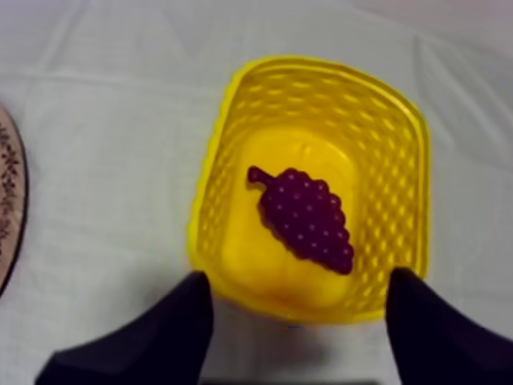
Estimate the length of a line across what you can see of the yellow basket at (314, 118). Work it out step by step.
True span ≈ 18.2 cm
Edge pixels: (203, 164), (427, 220)
Span in the image = √((427 − 203)² + (220 − 164)²) = 231 px
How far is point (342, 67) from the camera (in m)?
0.33
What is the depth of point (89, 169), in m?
0.36
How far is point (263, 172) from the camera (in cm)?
37.6
